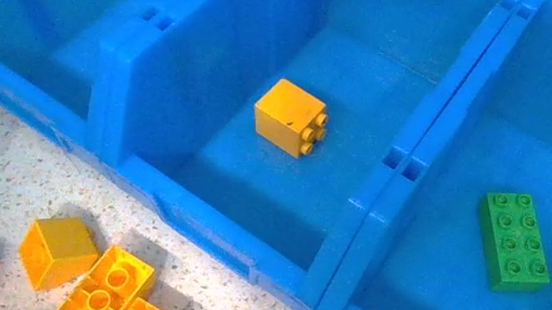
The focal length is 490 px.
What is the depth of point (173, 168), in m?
0.34
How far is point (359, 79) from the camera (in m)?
0.39
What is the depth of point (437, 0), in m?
0.34
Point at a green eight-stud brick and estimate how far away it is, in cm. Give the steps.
Position in the image: (514, 240)
Endpoints: (506, 192), (521, 291)
Apparent size = √((521 - 506)² + (291 - 192)²) = 100 px
Physical size ≈ 6.6 cm
Depth = focal length × physical size / apparent size = 490 × 6.6 / 100 = 32.3 cm
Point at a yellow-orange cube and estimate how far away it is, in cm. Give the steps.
Position in the image: (291, 117)
Endpoints: (261, 98), (322, 139)
Apparent size = √((322 - 261)² + (139 - 98)²) = 73 px
Physical size ≈ 5.1 cm
Depth = focal length × physical size / apparent size = 490 × 5.1 / 73 = 34.2 cm
